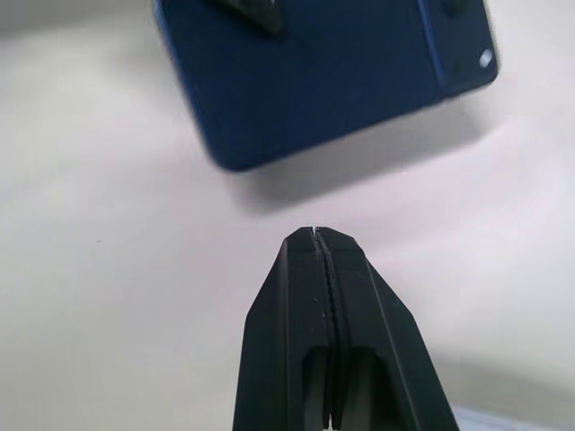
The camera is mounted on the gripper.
- point column 249, row 21 distance to camera: 12.8 centimeters
- depth to point column 397, row 308: 6.7 centimeters
- depth of point column 442, row 46: 14.9 centimeters
- point column 340, row 234 camera distance: 8.6 centimeters
